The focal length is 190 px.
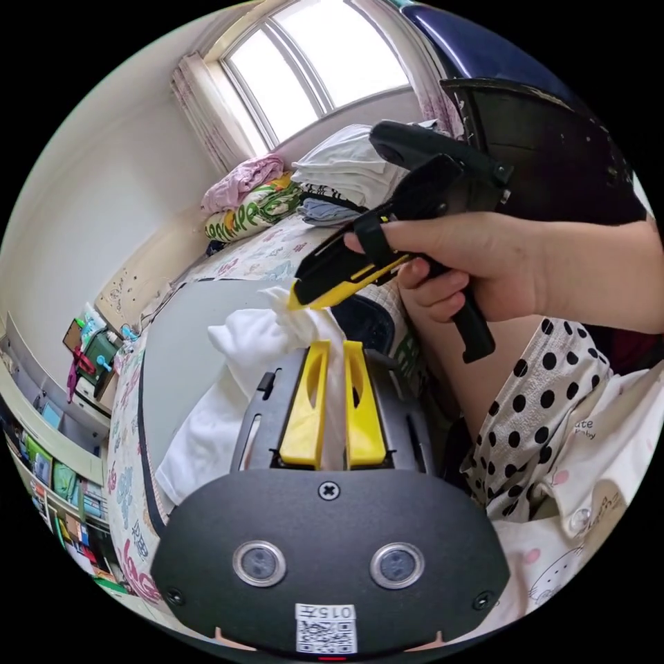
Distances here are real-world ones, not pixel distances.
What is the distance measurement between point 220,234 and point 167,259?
1087 millimetres

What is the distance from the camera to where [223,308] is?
0.66 m

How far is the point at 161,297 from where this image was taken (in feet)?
6.88

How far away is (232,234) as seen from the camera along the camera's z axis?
205.4cm

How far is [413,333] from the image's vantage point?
1.366 feet

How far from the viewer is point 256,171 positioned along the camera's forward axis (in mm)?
1592

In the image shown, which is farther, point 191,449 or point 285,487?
point 191,449

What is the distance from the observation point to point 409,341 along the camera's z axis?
16.08 inches

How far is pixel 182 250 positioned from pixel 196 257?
27.6cm

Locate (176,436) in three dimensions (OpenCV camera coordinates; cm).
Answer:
(-38.6, 24.1, 34.2)

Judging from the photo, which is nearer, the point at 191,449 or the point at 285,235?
the point at 191,449

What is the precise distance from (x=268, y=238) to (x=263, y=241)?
0.06 m

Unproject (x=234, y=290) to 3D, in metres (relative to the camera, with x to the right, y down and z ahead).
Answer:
(-0.419, -0.198, 0.736)

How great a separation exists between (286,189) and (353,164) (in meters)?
1.77

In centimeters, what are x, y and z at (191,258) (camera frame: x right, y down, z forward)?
(-231.3, -128.3, 250.0)

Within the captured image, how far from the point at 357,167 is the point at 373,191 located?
0.398 feet

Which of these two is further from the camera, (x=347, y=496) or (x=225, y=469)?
(x=225, y=469)

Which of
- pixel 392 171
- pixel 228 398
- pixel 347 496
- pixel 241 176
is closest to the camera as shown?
pixel 347 496

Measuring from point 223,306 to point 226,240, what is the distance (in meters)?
2.28

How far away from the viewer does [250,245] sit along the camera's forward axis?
1.55 meters

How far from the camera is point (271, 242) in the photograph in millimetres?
1218

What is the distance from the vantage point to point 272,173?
5.637ft

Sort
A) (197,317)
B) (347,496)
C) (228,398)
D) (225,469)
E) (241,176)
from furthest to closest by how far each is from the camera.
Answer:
1. (241,176)
2. (197,317)
3. (228,398)
4. (225,469)
5. (347,496)
